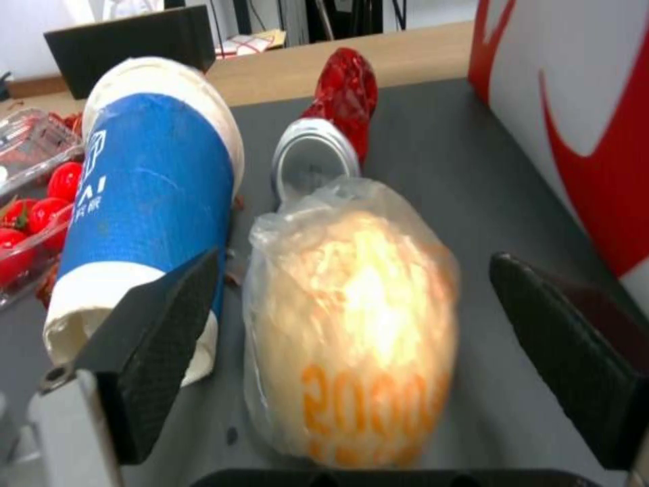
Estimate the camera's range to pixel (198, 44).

54.1 centimeters

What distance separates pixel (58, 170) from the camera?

27.3 centimeters

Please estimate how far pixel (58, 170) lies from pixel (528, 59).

36.1 centimeters

